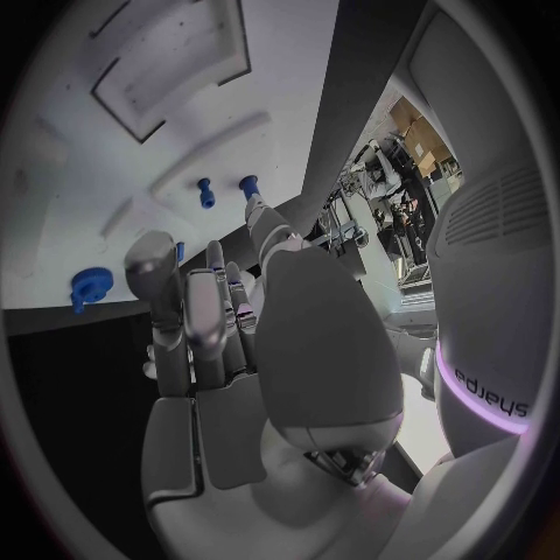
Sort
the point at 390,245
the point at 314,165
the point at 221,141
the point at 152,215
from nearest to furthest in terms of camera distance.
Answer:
the point at 221,141, the point at 152,215, the point at 314,165, the point at 390,245

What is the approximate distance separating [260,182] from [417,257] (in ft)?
10.718

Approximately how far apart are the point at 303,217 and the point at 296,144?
0.261 metres

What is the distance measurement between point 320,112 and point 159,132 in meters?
0.141

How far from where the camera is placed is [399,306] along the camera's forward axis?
9.626 ft

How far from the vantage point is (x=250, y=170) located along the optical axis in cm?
14.4

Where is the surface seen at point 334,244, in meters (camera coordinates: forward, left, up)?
(1.481, -0.580, 0.279)

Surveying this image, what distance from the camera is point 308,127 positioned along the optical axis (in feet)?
0.427

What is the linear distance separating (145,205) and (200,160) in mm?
61

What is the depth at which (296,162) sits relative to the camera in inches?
7.00

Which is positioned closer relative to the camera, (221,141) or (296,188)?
(221,141)

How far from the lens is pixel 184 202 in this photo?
0.132 metres

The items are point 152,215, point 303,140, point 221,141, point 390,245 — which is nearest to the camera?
point 221,141

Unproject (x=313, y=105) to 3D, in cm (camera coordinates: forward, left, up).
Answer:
(10.7, -3.4, 12.6)

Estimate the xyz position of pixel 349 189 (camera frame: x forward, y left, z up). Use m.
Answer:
(2.512, -1.345, 1.317)

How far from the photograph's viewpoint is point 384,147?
6.489 ft

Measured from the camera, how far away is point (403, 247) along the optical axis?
2.525 metres

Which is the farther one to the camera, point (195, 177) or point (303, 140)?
point (303, 140)

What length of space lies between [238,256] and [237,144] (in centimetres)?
32.2

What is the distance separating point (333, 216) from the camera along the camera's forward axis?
161.5cm

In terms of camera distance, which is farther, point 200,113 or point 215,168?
point 215,168

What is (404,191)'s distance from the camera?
6.703 feet

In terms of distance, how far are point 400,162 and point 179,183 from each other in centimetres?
333.5
